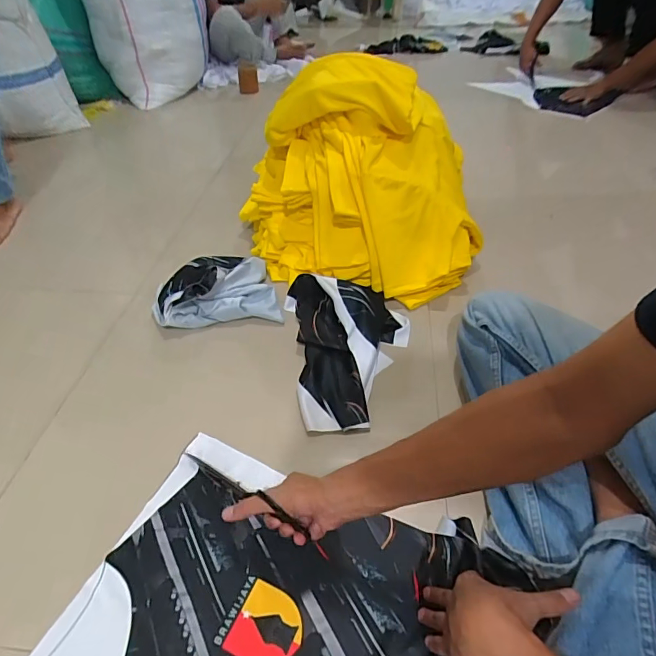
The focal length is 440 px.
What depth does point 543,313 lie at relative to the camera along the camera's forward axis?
2.105 feet

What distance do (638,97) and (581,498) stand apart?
7.156 ft

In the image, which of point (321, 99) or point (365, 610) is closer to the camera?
point (365, 610)

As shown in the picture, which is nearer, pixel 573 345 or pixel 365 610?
pixel 365 610

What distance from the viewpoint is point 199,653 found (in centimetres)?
46.9

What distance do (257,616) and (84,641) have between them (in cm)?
18.9

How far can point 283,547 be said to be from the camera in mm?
549

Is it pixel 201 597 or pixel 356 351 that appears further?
pixel 356 351

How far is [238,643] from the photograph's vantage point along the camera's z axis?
47.5 centimetres

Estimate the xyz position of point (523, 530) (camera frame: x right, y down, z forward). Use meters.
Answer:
(0.237, 0.246, 0.539)

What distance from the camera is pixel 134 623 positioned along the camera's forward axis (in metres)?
0.492

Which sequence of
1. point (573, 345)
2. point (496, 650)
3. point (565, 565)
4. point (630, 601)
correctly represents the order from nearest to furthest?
point (496, 650) < point (630, 601) < point (565, 565) < point (573, 345)

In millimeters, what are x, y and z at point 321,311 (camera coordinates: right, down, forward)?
(-12, -30, 816)

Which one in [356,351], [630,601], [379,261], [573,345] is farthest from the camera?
[379,261]

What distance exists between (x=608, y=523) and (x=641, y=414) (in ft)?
0.673

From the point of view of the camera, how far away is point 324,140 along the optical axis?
897 millimetres

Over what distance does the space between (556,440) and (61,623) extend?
559 mm

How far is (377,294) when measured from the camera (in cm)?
87.8

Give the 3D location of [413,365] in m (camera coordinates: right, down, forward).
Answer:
(0.150, 0.066, 0.781)

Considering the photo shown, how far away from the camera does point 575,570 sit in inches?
18.27

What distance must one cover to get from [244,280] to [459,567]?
618 mm

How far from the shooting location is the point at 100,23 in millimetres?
1832

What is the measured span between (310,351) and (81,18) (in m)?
2.060
